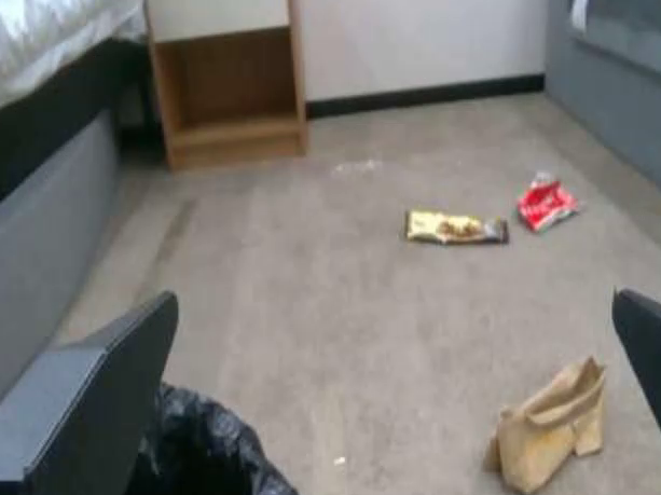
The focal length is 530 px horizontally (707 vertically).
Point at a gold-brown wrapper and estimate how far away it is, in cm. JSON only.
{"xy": [455, 227], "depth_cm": 106.6}
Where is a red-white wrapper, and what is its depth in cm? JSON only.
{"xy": [548, 202], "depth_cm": 109.6}
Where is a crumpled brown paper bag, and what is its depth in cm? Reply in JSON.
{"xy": [548, 427], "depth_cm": 59.6}
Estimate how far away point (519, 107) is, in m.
1.718
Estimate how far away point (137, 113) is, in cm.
173.3
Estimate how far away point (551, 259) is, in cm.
96.7
